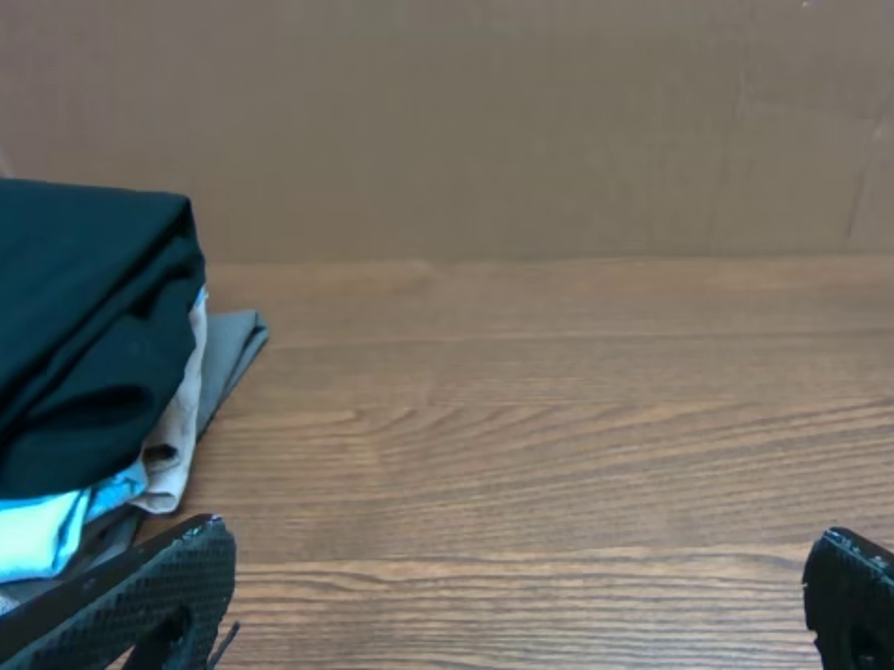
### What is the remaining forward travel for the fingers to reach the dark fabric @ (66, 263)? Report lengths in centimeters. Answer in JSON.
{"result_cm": 23}

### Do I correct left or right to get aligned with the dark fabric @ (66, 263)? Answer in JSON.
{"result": "left"}

